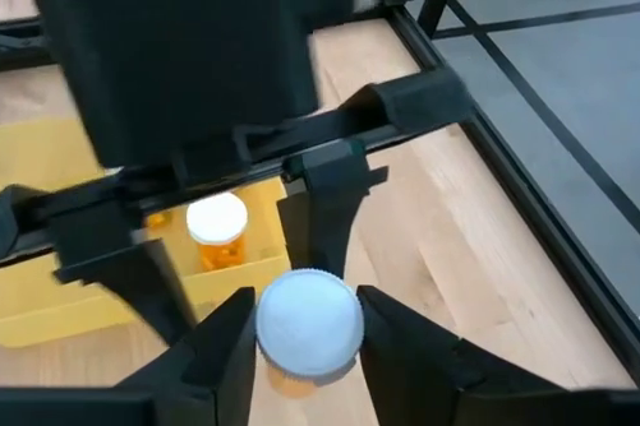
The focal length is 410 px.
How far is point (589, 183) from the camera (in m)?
1.505
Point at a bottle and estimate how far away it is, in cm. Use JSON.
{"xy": [217, 212], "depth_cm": 30.7}
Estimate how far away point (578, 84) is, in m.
1.793
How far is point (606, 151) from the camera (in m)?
1.589
